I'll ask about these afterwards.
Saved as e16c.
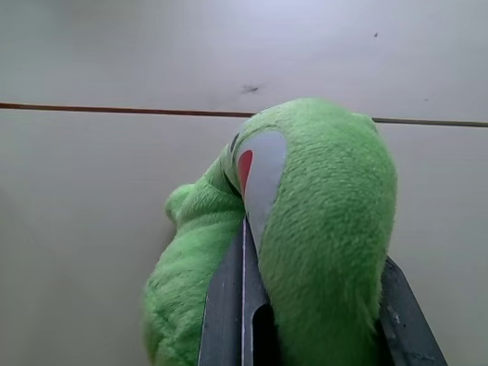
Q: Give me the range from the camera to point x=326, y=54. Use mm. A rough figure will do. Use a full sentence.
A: The camera is separated from point x=326, y=54 by 187 millimetres.
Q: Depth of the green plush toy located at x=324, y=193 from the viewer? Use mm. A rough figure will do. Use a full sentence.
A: The distance from the camera to the green plush toy located at x=324, y=193 is 61 millimetres.
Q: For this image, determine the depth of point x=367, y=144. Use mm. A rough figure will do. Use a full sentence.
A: Point x=367, y=144 is at a depth of 70 millimetres.
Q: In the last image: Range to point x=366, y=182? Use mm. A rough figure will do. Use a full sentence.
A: Seen from the camera, point x=366, y=182 lies at a depth of 63 millimetres.
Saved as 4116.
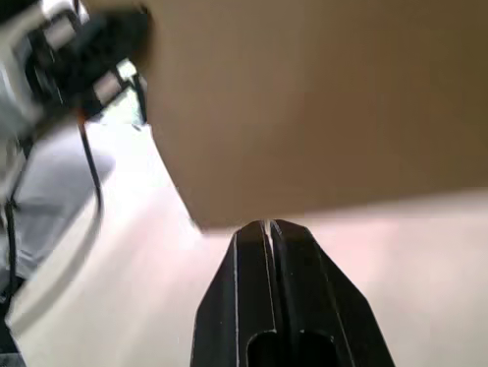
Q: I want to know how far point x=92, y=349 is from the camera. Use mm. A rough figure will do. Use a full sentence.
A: In this image, the depth of point x=92, y=349 is roughly 353 millimetres.
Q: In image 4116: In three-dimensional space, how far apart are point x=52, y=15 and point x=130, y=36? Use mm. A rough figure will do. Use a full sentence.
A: The distance of point x=52, y=15 from point x=130, y=36 is about 47 millimetres.
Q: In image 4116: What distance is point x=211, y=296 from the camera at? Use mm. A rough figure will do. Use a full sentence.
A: From the look of it, point x=211, y=296 is 73 millimetres from the camera.
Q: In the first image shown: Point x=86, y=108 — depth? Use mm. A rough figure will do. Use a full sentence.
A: Looking through the camera, point x=86, y=108 is about 174 millimetres away.
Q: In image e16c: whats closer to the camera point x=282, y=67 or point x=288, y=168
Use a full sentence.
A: From the camera's viewpoint, the closer of point x=282, y=67 and point x=288, y=168 is point x=288, y=168.
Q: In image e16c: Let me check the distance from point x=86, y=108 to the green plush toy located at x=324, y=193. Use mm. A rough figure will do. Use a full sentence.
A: The vector from point x=86, y=108 to the green plush toy located at x=324, y=193 has a length of 148 millimetres.
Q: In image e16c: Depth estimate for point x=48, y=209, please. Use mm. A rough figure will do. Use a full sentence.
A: Point x=48, y=209 appears at a camera distance of 148 millimetres.
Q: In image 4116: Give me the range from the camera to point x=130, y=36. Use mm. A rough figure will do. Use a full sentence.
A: From where the picture was taken, point x=130, y=36 is about 206 millimetres away.
